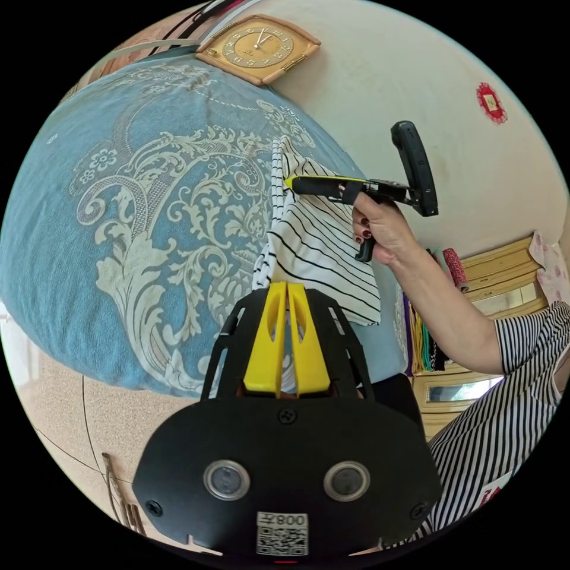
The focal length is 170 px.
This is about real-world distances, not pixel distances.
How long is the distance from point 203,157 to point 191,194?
0.322ft

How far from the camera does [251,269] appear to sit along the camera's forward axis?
0.792 feet

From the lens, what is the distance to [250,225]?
26.1cm

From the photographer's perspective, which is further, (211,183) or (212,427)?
(211,183)

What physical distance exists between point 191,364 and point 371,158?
4.678 feet

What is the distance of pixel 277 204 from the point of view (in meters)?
0.30

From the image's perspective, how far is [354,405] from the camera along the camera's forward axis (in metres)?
0.05

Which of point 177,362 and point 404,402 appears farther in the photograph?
point 404,402

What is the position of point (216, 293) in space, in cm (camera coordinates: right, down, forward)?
(-8.7, 0.4, 19.7)

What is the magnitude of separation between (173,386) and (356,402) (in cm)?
18.9

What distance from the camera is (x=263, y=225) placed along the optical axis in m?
0.28

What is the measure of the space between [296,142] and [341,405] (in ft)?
2.34

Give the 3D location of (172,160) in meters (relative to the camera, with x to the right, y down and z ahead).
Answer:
(-0.183, -0.207, 0.178)

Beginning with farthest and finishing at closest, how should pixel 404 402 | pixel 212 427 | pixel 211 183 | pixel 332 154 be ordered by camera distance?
pixel 332 154 → pixel 404 402 → pixel 211 183 → pixel 212 427

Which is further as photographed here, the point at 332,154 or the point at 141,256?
the point at 332,154

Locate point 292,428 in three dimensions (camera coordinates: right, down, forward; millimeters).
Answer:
(2, 45, 43)

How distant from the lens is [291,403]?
0.05m

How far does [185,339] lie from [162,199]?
0.609 ft

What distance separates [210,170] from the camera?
8.82 inches

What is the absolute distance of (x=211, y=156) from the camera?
23.0 centimetres

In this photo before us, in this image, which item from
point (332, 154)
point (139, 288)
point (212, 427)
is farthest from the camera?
point (332, 154)

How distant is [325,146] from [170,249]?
0.88 meters

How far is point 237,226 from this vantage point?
24.2cm
